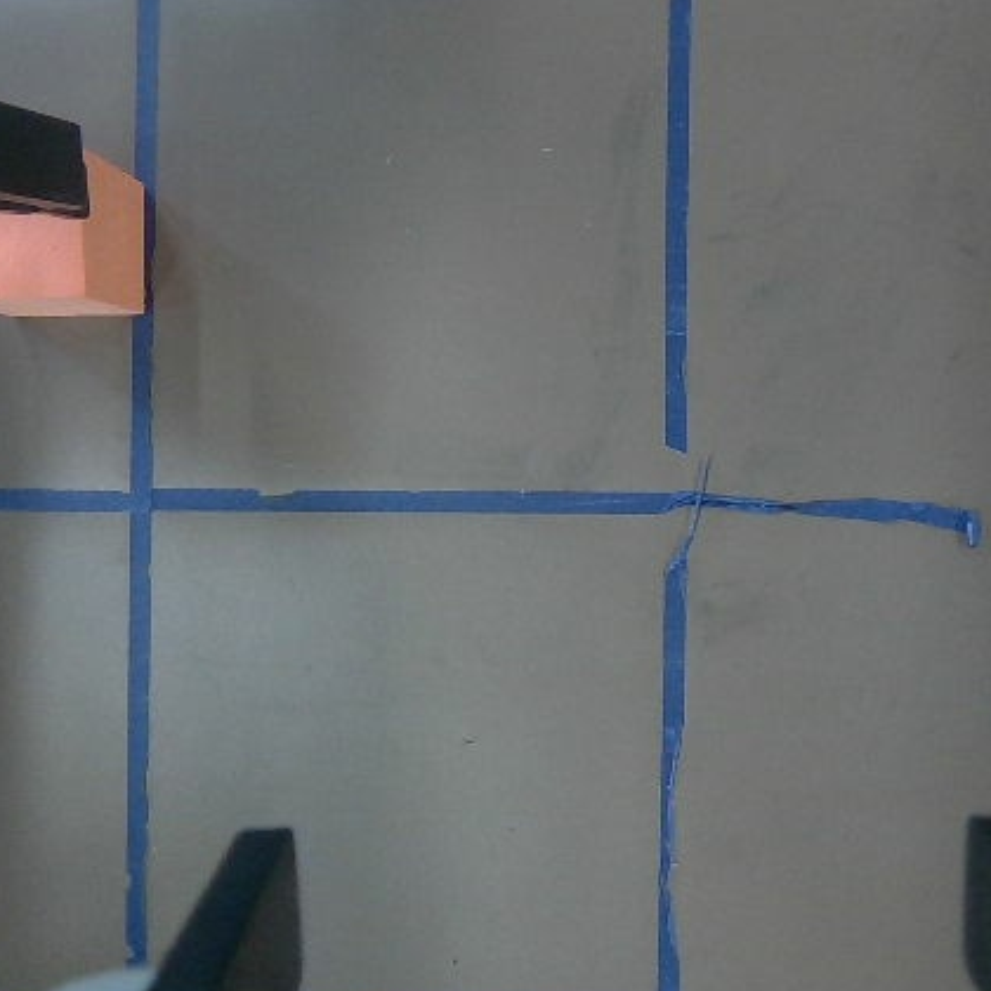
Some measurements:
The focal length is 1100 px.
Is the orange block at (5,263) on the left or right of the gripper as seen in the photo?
Left.

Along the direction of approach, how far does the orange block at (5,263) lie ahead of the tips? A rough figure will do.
About 11 inches.

